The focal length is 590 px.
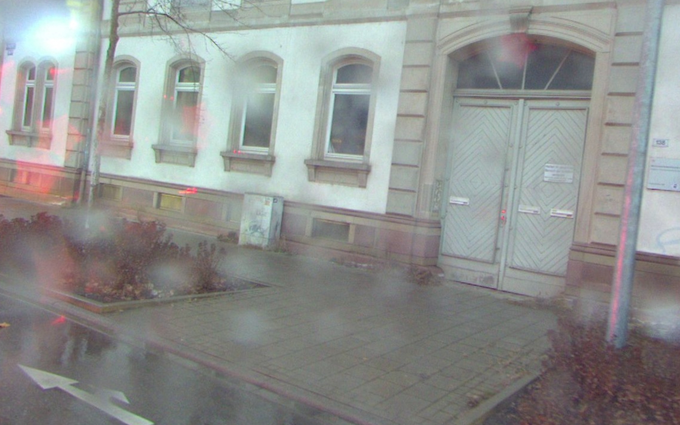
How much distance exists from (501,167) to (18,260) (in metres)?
7.22

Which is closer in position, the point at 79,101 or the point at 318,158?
the point at 318,158

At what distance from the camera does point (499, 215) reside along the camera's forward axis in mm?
9738

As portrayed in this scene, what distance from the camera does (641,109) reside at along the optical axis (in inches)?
315

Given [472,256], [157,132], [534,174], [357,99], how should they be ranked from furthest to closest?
[157,132], [357,99], [472,256], [534,174]

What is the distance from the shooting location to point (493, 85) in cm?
994

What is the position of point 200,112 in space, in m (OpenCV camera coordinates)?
(-3.12, -2.19, 13.67)

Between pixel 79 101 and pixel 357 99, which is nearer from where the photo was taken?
pixel 357 99

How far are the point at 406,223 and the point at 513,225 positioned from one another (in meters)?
1.84

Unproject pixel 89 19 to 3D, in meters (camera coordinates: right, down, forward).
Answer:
(-6.52, -4.85, 16.03)

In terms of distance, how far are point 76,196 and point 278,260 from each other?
7.91 m

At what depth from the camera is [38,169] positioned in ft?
57.0

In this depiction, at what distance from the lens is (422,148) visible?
10144 mm

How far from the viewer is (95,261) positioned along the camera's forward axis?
7.81 m

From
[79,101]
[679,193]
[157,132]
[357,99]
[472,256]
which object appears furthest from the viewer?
[79,101]

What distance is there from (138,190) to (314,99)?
5652 mm

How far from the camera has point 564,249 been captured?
9106 millimetres

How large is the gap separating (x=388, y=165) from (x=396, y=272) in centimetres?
192

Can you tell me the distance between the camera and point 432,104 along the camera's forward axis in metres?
10.1

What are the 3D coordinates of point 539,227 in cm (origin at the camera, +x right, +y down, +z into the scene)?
(327, 25, 936)

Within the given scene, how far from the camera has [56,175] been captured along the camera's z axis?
661 inches

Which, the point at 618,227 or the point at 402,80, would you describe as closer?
the point at 618,227

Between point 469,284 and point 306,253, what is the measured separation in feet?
10.8
